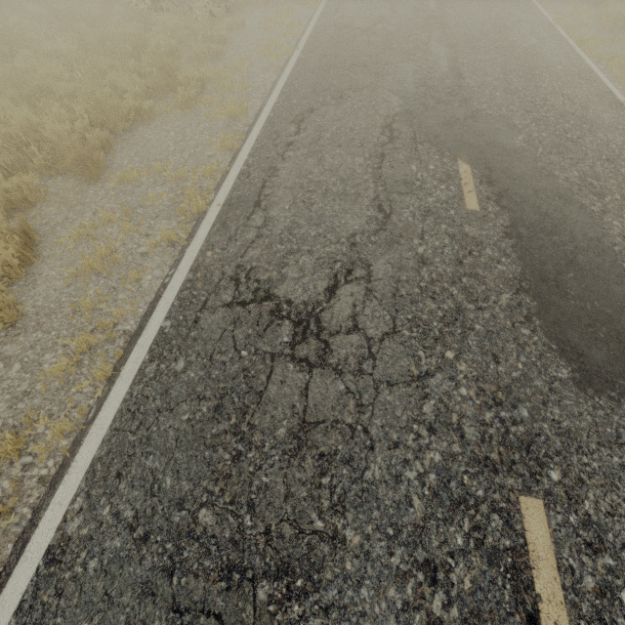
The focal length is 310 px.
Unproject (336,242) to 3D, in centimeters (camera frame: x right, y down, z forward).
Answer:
(31, -90, 402)

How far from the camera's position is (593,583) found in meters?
2.11

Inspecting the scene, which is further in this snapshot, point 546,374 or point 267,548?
point 546,374

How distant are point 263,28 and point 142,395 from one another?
11747 millimetres

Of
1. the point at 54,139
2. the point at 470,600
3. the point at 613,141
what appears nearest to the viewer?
the point at 470,600

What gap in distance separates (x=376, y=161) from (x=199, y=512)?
513 centimetres

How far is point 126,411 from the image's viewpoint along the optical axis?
2896mm

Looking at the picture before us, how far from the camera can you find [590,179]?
15.7ft

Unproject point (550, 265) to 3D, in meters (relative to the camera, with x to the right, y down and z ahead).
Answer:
(2.86, -0.57, 3.76)

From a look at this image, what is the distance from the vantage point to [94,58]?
297 inches

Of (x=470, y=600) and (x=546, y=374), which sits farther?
(x=546, y=374)

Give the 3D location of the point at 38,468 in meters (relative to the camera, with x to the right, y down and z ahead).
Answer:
(-2.41, 1.37, 2.74)

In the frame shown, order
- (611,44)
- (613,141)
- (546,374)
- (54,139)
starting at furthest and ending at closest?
(611,44) > (613,141) > (54,139) > (546,374)

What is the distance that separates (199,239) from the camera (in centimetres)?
420

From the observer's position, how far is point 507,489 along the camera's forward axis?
95.4 inches

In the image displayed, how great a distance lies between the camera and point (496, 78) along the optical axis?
6.87 metres

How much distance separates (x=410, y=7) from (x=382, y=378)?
12871mm

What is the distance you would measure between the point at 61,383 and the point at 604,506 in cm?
488

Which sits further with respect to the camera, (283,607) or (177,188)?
(177,188)

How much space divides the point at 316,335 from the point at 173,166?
14.3 feet

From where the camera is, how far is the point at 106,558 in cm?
227

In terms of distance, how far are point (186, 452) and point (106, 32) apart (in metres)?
10.9

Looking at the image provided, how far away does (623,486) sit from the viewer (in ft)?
8.01
